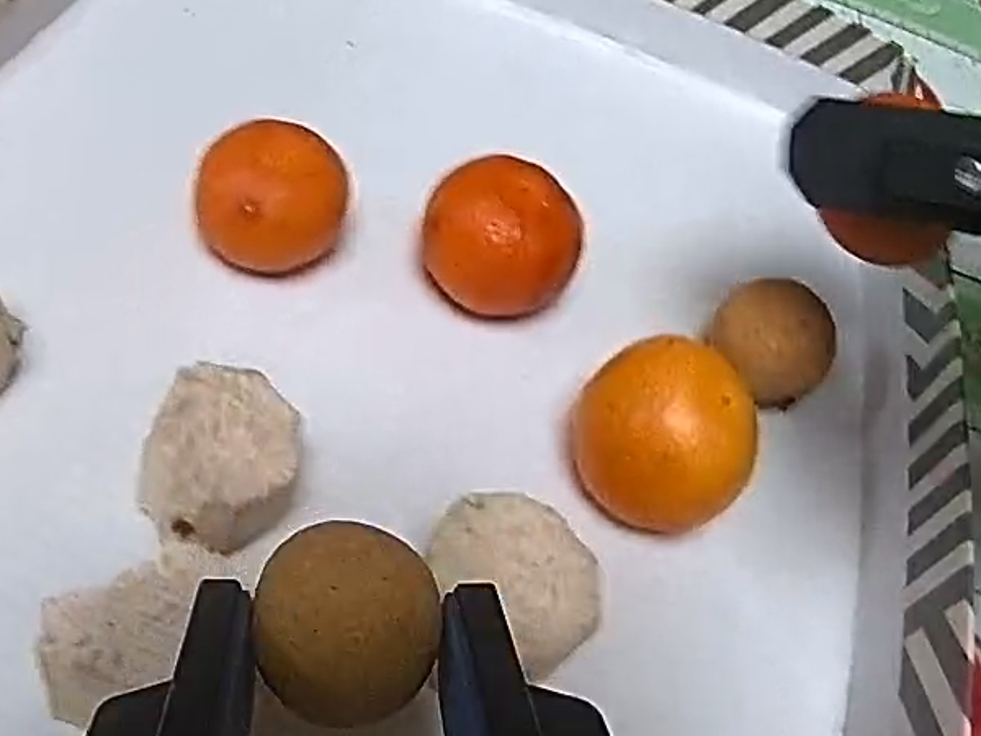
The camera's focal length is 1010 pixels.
Q: A vertical line sweeps across the photo from left to right. Which does it reach last, the bigger orange near <666, 440> or the small round brown fruit near <349, 610>?
A: The bigger orange
Q: The arm sets a ruler down so it separates the bigger orange near <666, 440> from the small round brown fruit near <349, 610>. Which side of the ruler is the bigger orange near <666, 440> on in the image, right or left?
A: Right
Q: If the photo were read like a map with north at the top, which of the small round brown fruit near <349, 610> or the bigger orange near <666, 440> would be further north?
A: The bigger orange
Q: With scissors working up from the picture's bottom, which of the small round brown fruit near <349, 610> or the bigger orange near <666, 440> do they reach first?
A: The small round brown fruit
